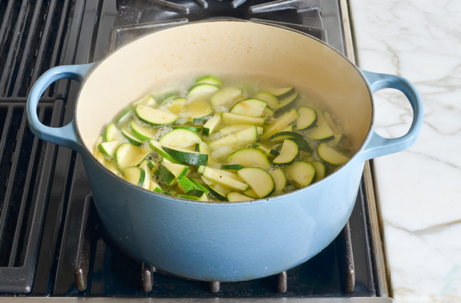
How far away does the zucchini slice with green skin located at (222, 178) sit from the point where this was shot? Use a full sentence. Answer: In this image, the depth of the zucchini slice with green skin located at (222, 178) is roughly 0.756 meters.
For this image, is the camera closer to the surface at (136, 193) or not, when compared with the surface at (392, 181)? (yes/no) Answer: Yes.
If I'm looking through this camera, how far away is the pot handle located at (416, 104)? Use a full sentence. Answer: Looking through the camera, the pot handle located at (416, 104) is about 0.692 meters away.
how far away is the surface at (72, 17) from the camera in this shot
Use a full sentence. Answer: The surface at (72, 17) lies at roughly 0.985 meters from the camera.
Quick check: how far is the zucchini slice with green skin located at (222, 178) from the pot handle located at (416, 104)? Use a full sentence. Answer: The zucchini slice with green skin located at (222, 178) and the pot handle located at (416, 104) are 0.201 meters apart.
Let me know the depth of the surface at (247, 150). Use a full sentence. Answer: In camera coordinates, the surface at (247, 150) has a depth of 0.796 meters.
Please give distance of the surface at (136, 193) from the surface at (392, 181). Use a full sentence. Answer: The segment joining the surface at (136, 193) and the surface at (392, 181) has a length of 0.321 meters.
